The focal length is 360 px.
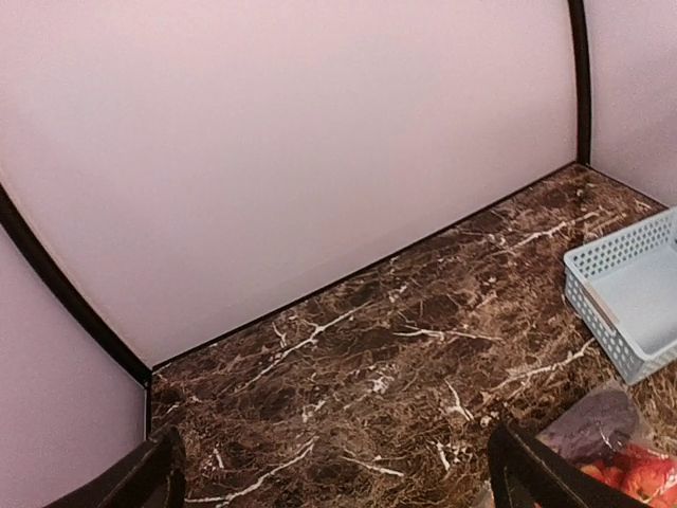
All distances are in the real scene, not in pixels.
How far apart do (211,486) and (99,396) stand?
268mm

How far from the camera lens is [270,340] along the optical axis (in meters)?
0.63

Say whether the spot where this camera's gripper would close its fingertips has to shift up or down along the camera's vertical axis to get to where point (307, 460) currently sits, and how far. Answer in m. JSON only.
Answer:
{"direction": "down", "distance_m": 0.220}

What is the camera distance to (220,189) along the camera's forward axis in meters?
0.57

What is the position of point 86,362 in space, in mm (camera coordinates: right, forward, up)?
(-442, 536, -193)

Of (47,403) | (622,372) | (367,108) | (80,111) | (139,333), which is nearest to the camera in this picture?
(622,372)

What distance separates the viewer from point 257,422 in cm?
50.4

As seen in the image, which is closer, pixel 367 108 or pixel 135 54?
pixel 135 54

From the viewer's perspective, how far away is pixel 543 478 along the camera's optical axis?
62 millimetres

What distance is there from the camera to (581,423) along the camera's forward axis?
27.9 cm

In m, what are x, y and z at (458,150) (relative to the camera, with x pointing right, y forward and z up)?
(0.255, 0.671, 0.208)

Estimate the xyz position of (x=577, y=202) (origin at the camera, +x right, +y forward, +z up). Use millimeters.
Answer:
(528, 648, 113)

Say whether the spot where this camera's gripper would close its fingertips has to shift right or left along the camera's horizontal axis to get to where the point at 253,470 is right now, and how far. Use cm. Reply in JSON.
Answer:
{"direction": "left", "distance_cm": 11.0}

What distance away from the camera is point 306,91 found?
53.6 cm

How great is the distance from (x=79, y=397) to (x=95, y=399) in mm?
42

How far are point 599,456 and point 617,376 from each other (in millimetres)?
171

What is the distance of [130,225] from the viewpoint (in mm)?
547

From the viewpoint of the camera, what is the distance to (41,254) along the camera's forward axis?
1.622 ft

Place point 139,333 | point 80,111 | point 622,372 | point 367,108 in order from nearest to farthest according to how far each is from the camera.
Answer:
point 622,372
point 80,111
point 367,108
point 139,333

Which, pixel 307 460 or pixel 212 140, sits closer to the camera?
pixel 307 460

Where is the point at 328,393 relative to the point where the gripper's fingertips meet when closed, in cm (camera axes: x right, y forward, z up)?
(-0.5, 41.8, -14.9)

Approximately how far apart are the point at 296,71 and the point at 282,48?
0.04 metres

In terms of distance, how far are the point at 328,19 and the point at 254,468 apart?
2.220ft

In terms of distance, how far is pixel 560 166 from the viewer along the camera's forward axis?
2.553 feet

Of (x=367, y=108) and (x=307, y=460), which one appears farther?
(x=367, y=108)

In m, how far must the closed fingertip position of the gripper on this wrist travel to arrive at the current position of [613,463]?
0.34

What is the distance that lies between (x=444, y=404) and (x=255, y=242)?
0.41 m
